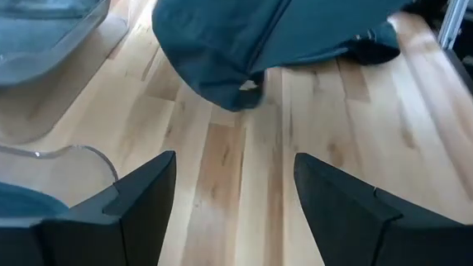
Is the light denim hat at <27, 21> rightward of where the gripper currently is? -> No
What's the forward offset of the light denim hat at <27, 21> from the fingertips along the tool axis? (Unit: inches) -> Estimated 6.6 inches.
vertical gripper-frame offset to the light denim hat at <27, 21>? (Unit: inches) -> Just 2.3 inches up.
